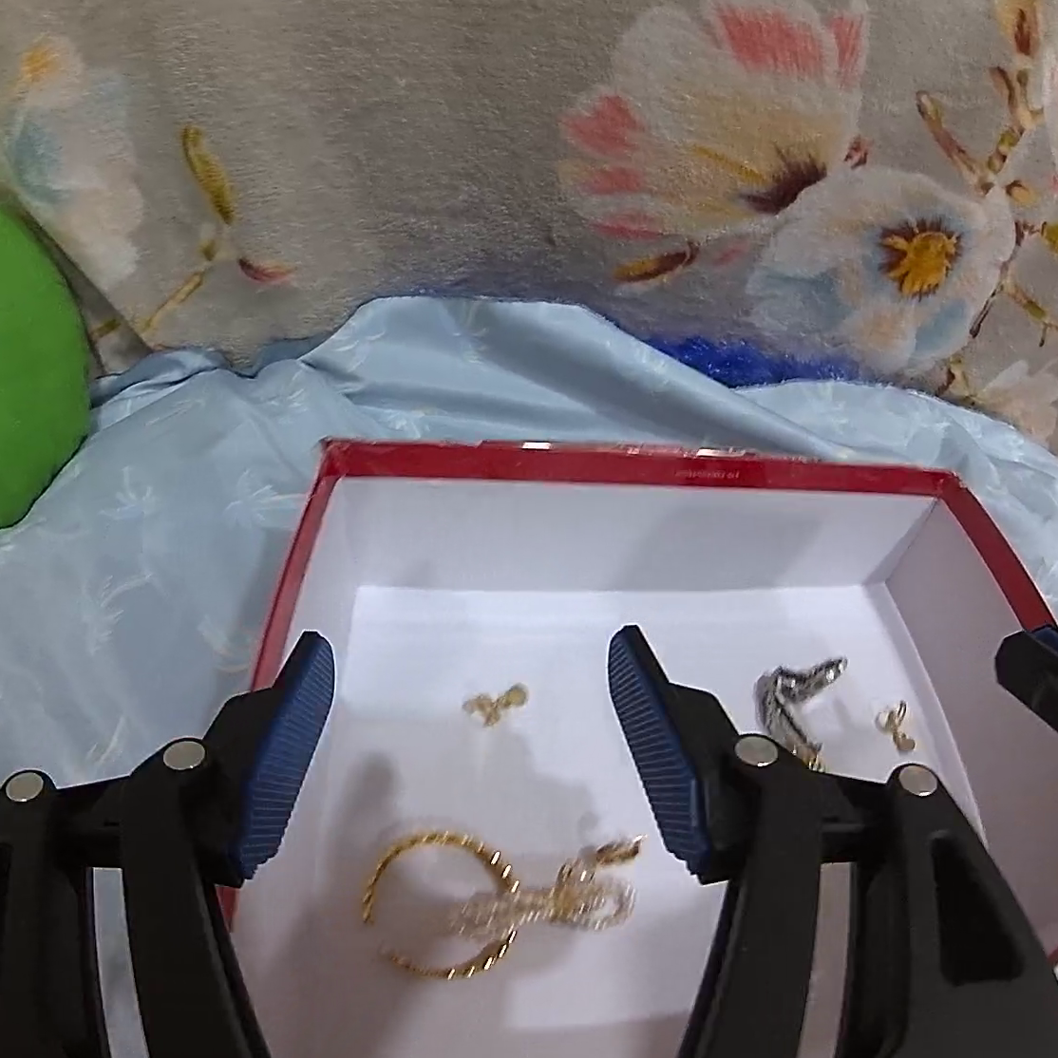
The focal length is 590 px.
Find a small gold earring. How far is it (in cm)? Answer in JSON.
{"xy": [497, 706], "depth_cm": 23.7}
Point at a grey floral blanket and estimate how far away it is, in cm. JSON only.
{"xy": [468, 107], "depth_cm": 27.5}
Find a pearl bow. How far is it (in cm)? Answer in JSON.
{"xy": [497, 900], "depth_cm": 16.9}
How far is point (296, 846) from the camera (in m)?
0.166
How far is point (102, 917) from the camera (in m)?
0.144
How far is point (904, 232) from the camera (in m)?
0.280
